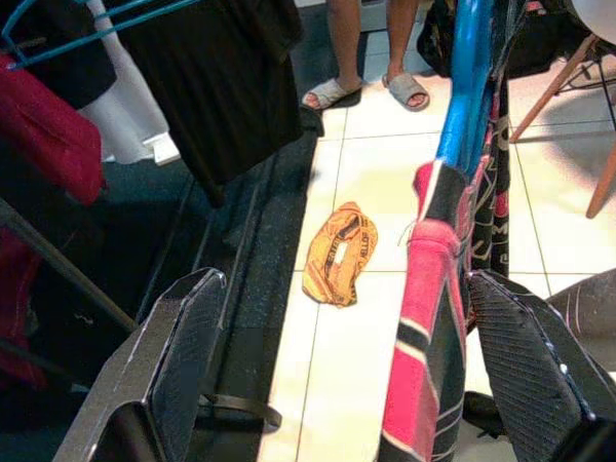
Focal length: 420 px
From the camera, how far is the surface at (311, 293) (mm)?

1077

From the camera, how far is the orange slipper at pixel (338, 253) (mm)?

1138

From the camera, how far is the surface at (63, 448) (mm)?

65

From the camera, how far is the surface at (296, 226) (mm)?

1200

